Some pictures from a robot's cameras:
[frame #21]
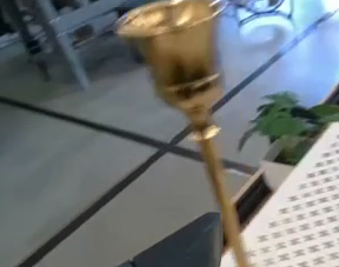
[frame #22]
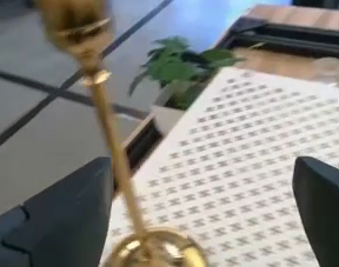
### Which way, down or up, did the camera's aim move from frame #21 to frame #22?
Down.

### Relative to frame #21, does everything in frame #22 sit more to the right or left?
Left.

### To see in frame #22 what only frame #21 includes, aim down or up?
Up.

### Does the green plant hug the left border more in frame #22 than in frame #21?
Yes.

